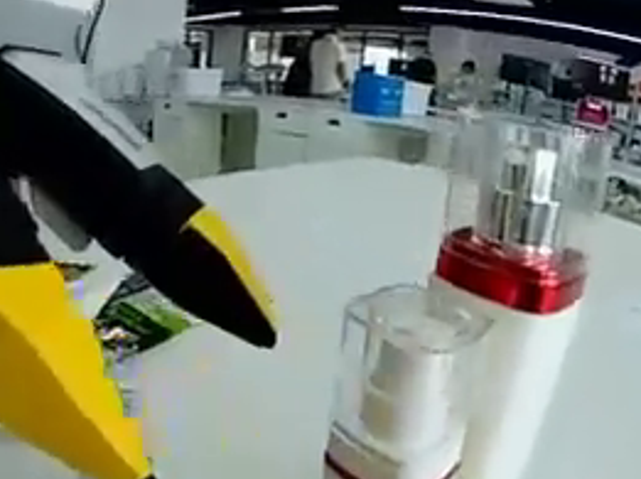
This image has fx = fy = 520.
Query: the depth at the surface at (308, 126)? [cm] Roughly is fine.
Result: 301
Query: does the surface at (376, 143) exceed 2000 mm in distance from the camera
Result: yes
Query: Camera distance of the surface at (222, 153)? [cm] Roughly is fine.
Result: 403
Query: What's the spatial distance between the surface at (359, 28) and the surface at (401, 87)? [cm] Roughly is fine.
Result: 330
